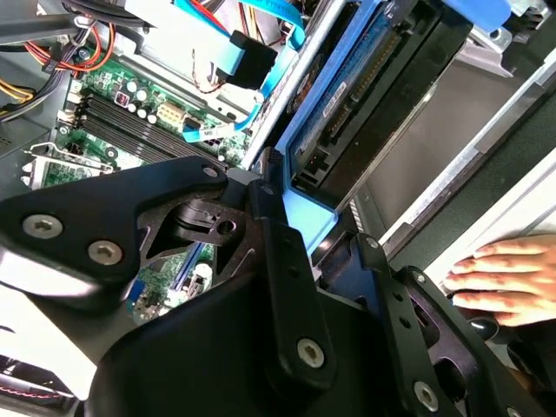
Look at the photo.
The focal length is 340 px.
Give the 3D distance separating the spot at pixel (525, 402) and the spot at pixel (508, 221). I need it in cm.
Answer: I get 33.5 cm.
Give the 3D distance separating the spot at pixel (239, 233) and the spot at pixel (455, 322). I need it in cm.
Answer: I get 7.2 cm.
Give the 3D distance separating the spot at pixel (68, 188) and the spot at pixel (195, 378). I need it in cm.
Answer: I get 5.0 cm.
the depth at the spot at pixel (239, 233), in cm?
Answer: About 11.2 cm from the camera.
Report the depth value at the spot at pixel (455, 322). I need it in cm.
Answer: About 10.4 cm from the camera.
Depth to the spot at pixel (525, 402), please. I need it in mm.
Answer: Depth: 84 mm.
